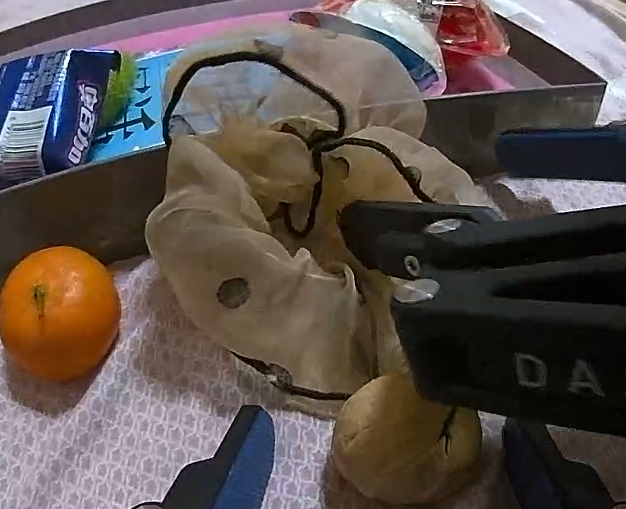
> Which is at less depth: the spot at pixel (x=321, y=268) or the spot at pixel (x=560, y=101)?
the spot at pixel (x=321, y=268)
> What's the camera's distance to the spot at pixel (x=149, y=281)?
15.4 centimetres
> Please tell me the depth of the spot at pixel (x=189, y=216) as seen from the camera.
11.7 centimetres
> Tell me how far into the scene the spot at pixel (x=164, y=320) sits, measured from the camera.
14.5 centimetres
> Guess how far the spot at pixel (x=185, y=331) is from the lens.
14.3 centimetres
